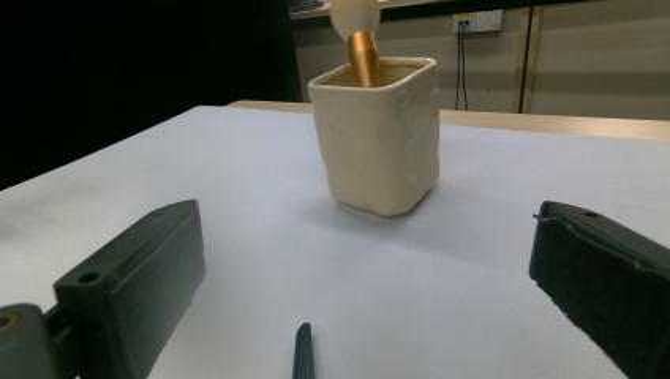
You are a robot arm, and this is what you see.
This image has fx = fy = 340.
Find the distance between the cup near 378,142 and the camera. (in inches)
I'd estimate 9.5in.

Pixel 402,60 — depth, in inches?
Close to 11.1in.

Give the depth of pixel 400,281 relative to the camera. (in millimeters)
The depth is 222mm.

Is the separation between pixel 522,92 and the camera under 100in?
yes

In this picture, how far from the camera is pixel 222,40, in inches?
Roughly 47.3in.

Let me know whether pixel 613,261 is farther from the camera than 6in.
no

